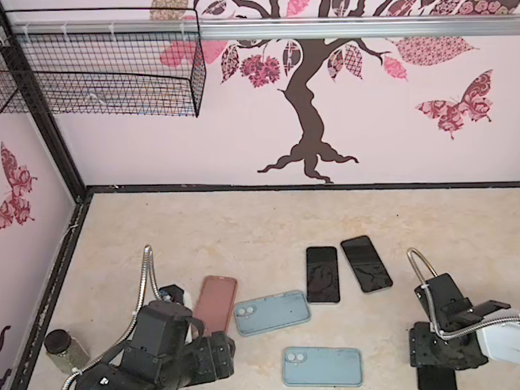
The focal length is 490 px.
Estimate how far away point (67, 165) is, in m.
1.169
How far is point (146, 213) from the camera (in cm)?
119.0
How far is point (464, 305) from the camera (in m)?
0.761
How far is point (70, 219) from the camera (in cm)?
123.9
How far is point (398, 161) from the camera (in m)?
1.246
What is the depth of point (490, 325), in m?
0.646
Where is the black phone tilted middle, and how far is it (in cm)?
(364, 259), 108.3 cm
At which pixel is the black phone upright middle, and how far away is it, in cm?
(321, 262), 109.2 cm
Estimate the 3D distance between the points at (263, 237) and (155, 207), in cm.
28.5
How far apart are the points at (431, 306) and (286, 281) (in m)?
0.383
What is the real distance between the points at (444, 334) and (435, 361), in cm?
16.7
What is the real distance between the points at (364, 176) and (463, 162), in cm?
25.4
